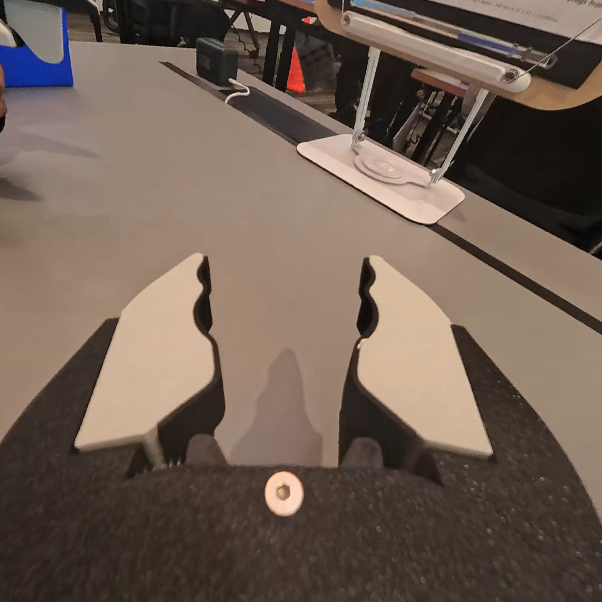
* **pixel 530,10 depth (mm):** 266
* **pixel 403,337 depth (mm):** 88
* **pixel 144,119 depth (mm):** 391
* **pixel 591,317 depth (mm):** 334
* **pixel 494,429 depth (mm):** 67
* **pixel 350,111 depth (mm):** 2437
